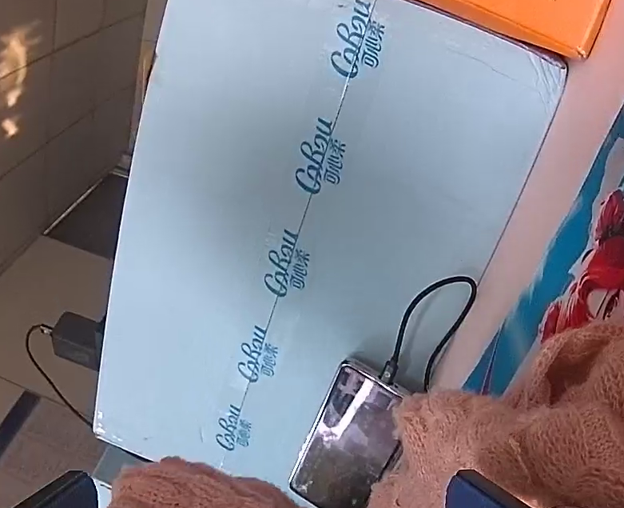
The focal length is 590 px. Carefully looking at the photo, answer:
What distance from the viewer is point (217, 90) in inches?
16.10

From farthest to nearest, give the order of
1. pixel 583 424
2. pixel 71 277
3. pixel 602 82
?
pixel 71 277
pixel 602 82
pixel 583 424

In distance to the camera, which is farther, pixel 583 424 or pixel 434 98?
pixel 434 98

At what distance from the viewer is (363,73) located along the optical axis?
1.273 feet

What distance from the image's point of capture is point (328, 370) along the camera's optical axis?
47.8 centimetres

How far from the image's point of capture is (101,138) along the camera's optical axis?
4.15 metres

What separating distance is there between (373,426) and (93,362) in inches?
13.32

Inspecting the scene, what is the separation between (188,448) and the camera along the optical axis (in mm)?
541

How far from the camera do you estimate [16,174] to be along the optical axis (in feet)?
10.34

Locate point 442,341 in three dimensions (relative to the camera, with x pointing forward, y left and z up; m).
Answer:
(0.446, -0.100, -0.065)

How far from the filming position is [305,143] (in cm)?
41.4

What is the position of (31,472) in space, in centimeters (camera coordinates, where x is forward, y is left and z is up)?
(241.7, 130.2, -98.9)

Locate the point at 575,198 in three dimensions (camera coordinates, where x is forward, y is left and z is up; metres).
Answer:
(0.294, -0.139, 0.032)

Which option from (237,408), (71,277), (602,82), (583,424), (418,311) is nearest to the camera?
(583,424)

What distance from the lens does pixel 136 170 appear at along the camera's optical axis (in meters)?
0.44

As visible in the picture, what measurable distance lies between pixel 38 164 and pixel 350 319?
344.3 cm

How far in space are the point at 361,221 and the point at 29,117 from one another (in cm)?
320.1

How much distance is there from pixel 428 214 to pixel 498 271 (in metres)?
0.06

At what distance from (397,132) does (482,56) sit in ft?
0.26

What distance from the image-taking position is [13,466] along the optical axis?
2408 millimetres

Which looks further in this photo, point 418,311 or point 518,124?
point 418,311

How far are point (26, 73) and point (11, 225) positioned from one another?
956 millimetres

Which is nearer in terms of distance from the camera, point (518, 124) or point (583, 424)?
point (583, 424)
